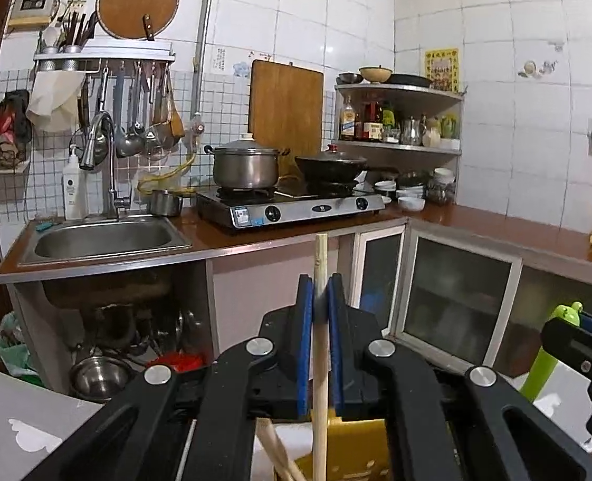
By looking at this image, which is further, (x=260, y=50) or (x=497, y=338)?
(x=260, y=50)

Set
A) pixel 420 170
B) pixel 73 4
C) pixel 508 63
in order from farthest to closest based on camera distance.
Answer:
pixel 420 170
pixel 508 63
pixel 73 4

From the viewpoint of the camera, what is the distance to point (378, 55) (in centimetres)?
181.7

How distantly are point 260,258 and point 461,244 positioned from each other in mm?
786

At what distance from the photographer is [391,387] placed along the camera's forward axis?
0.068 metres

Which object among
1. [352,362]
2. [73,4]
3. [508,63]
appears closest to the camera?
[352,362]

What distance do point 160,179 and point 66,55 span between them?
648mm

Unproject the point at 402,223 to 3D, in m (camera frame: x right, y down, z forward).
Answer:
(0.467, -0.070, 1.377)

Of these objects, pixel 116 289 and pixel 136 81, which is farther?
pixel 136 81

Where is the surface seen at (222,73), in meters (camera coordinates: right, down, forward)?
(-0.343, -0.742, 1.310)

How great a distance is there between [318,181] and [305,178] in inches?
3.08

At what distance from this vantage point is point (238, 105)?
54.97 inches

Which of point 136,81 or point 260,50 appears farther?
point 260,50

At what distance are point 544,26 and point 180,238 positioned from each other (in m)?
1.977

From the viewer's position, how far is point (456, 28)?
148.5 centimetres

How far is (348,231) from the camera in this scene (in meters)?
1.184

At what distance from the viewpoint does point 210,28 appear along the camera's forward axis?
3.953 ft

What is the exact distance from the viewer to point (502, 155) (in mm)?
1460

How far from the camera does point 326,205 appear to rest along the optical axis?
1196mm

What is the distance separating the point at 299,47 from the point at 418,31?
88.8cm

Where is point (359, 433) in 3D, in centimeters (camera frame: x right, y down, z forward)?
(3.3, 11.0, 15.8)

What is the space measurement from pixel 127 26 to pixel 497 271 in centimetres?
177.6

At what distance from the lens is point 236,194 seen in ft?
3.832
